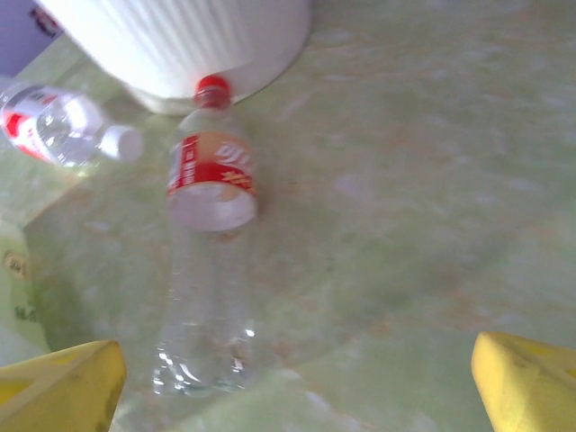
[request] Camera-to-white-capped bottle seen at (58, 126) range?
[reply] Around 302 millimetres.
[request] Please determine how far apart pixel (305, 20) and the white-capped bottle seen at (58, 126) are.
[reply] Around 245 millimetres.
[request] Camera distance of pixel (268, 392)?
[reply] Around 213 millimetres.
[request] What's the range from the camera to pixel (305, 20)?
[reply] Around 335 millimetres.
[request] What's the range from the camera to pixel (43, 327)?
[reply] Around 271 millimetres.
